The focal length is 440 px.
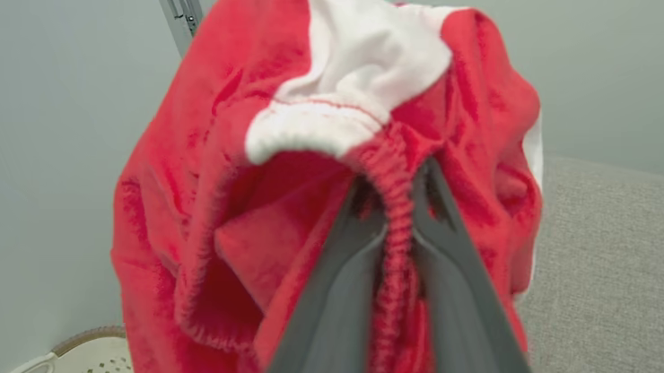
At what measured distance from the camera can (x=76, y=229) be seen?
0.560 metres

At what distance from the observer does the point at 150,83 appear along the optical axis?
0.576 meters

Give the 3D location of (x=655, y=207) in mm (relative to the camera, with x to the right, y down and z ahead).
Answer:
(244, 17, 304)

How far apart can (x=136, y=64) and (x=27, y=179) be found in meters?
0.176

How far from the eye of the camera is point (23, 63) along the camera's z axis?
45.6 cm

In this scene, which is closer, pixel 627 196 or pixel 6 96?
pixel 627 196

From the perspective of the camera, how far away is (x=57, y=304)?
569 millimetres

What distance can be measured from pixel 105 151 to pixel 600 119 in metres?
0.663

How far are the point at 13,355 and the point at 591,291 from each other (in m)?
0.604

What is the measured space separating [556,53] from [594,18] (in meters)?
0.066

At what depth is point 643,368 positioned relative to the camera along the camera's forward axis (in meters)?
0.218

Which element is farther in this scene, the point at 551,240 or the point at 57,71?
the point at 57,71

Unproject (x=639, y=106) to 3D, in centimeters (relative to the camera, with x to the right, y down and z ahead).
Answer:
(42.0, -10.8, 54.3)

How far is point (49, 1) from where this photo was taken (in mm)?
455

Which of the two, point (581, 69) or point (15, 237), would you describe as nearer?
point (15, 237)

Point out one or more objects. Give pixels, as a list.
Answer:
- garment [313,193]

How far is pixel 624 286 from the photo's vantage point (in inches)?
10.08

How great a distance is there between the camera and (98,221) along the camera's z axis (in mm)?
580
